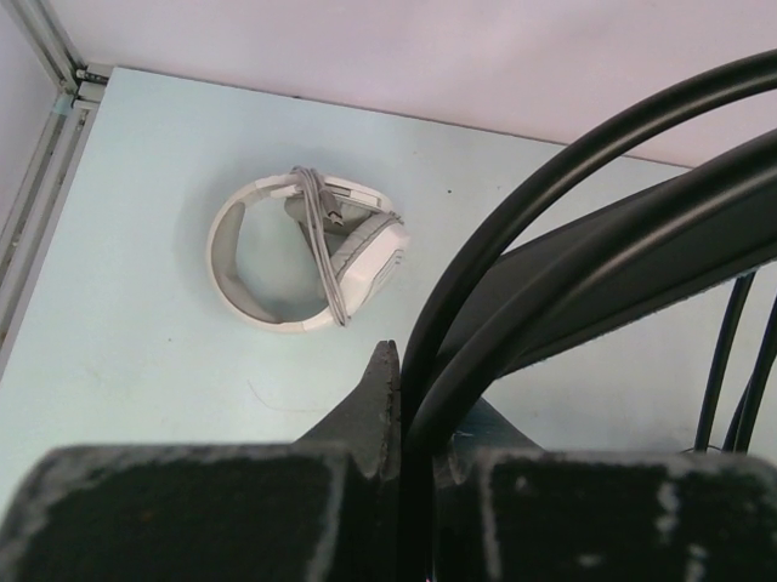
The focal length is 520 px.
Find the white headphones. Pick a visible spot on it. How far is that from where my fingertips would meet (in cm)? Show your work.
Where the fingertips would meet: at (418, 354), depth ≈ 14.9 cm
White headphones: at (335, 206), depth ≈ 51.5 cm
Ahead = object depth − fingertip depth = 51.5 − 14.9 = 36.6 cm
Right of the fingertips ≈ -8.8 cm
Down from the fingertips ≈ -10.2 cm
Straight-line distance = √(ahead² + right² + down²) = √(36.6² + (-8.8)² + (-10.2)²) = 39.0 cm
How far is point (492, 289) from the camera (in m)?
0.113
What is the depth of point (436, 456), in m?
0.087
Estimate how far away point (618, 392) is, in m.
0.624
